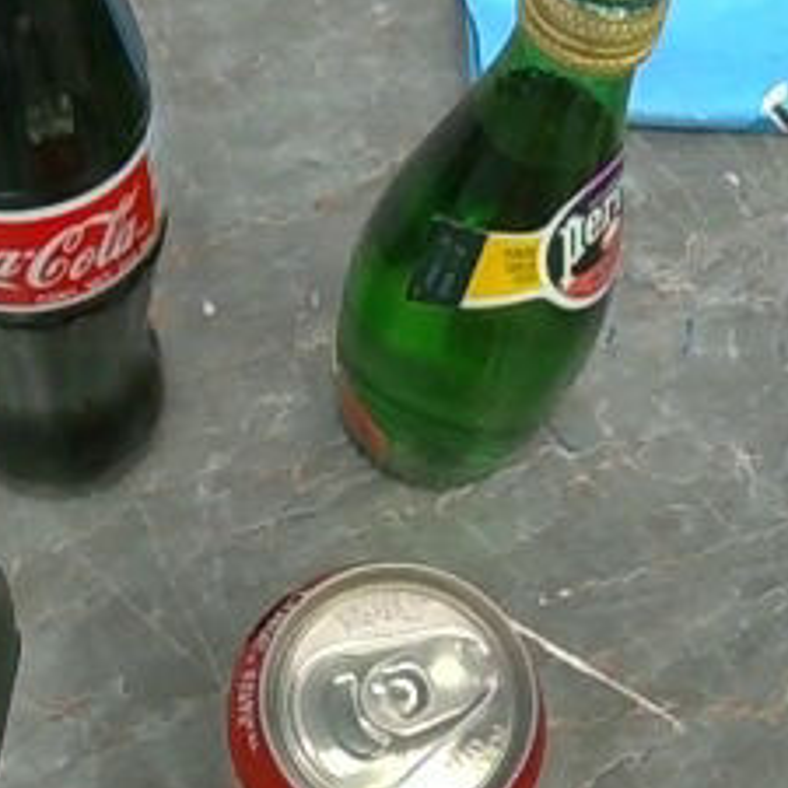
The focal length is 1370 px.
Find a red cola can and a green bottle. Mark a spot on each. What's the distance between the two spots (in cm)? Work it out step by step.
Red cola can: at (383, 737), depth ≈ 25.8 cm
Green bottle: at (502, 222), depth ≈ 30.1 cm
Offset across the image ≈ 10.6 cm
Depth offset = 30.1 - 25.8 = 4.3 cm
Straight-line distance = √(offset across the image² + depth offset²) = √(10.6² + 4.3²) = 11.4 cm
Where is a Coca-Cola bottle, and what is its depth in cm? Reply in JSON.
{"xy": [5, 169], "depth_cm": 25.2}
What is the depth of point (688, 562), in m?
0.41
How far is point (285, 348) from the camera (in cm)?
42.0
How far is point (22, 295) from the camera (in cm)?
28.4
